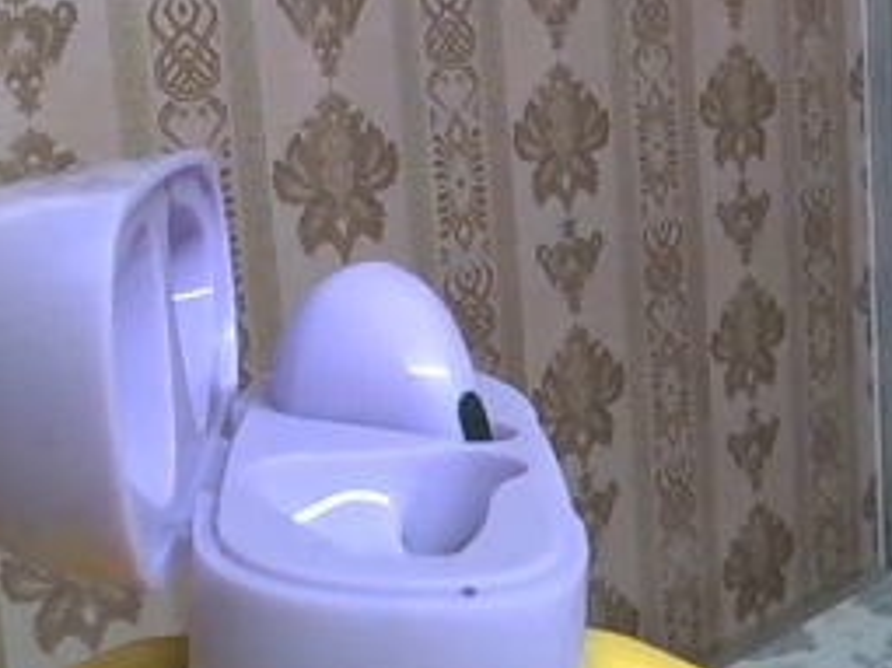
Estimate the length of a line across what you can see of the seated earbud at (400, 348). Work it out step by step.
Physical size ≈ 1.2 cm
Edges: (289, 331), (468, 359)
Size in pixels = √((468 − 289)² + (359 − 331)²) = 181 px
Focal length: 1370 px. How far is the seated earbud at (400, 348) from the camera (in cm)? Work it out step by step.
Distance from the camera = focal length × physical size ÷ size in pixels = 1370 × 1.2 ÷ 181 = 9.1 cm
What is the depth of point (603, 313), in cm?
71.4
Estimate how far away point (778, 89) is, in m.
0.792
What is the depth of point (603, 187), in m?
0.708
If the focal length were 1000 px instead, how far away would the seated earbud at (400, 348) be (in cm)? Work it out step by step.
Distance from the camera = focal length × physical size ÷ size in pixels = 1000 × 1.2 ÷ 181 = 6.6 cm
